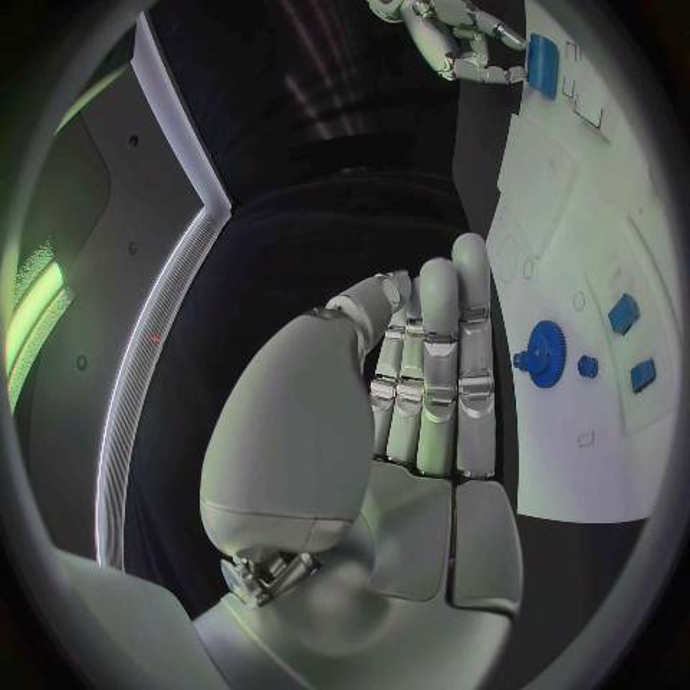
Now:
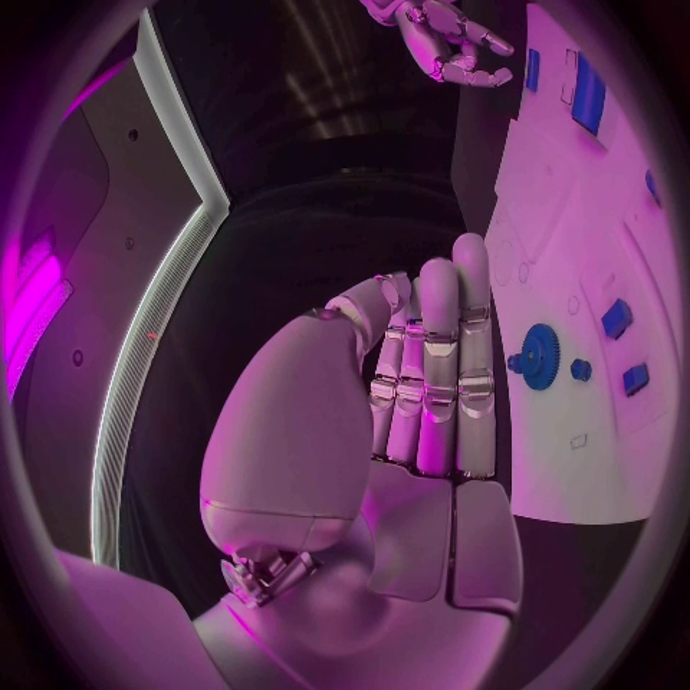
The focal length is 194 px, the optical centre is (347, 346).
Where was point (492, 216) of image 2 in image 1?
[495, 212]
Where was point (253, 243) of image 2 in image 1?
[255, 245]
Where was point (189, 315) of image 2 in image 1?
[192, 318]
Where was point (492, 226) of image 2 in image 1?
[495, 222]
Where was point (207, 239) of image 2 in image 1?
[209, 242]
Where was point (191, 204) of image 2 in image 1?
[193, 208]
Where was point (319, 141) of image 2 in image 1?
[320, 142]
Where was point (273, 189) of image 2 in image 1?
[275, 190]
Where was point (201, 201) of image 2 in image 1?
[203, 205]
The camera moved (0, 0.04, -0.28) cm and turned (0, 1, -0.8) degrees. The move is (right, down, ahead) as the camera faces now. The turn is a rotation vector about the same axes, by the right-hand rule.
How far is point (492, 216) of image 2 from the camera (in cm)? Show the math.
In image 1: (495, 212)
Lens distortion: too large to triangulate
Estimated depth ~ 27.9 cm
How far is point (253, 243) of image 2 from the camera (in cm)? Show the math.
In image 1: (255, 245)
Lens distortion: too large to triangulate
Estimated depth ~ 95.8 cm
